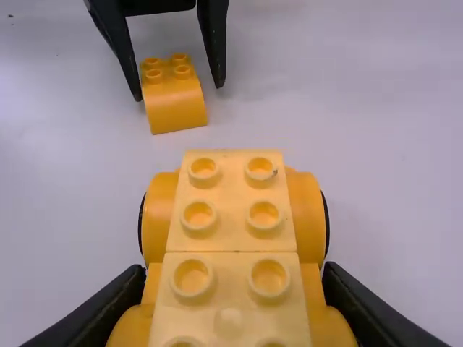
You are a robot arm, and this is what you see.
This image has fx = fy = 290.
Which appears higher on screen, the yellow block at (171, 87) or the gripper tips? In the image, the yellow block at (171, 87) appears higher than the gripper tips.
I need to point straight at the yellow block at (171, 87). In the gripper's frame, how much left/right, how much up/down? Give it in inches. You'd move 1.4 in left and 1.9 in up.
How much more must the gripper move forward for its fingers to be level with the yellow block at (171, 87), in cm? Roughly 9.0 cm ahead of the tips.
